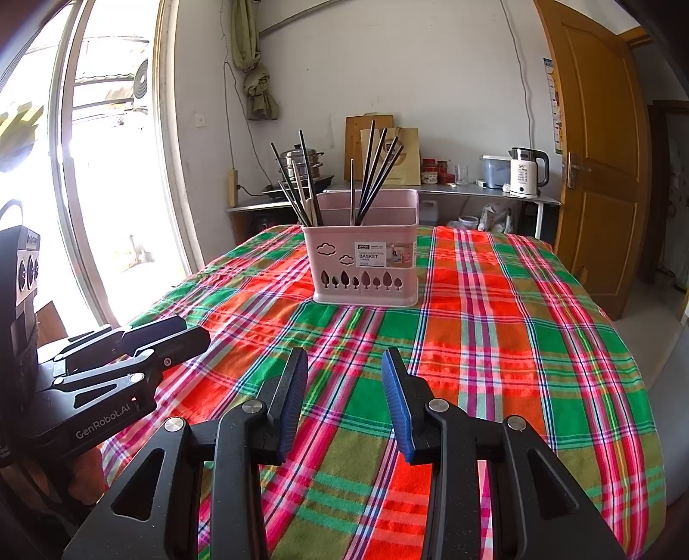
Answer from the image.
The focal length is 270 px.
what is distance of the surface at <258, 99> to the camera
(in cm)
141.8
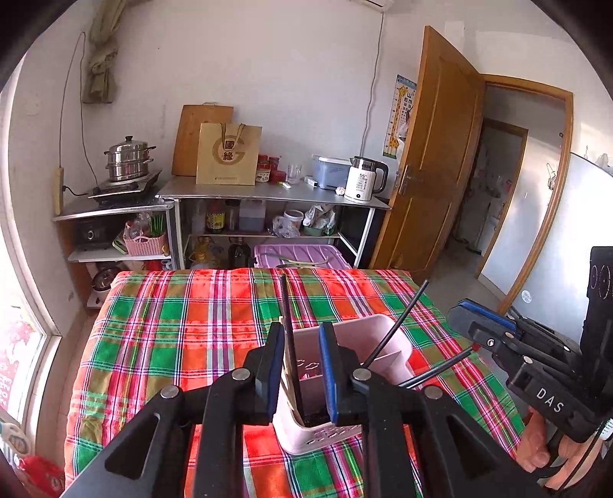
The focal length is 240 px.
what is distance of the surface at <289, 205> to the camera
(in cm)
151.6
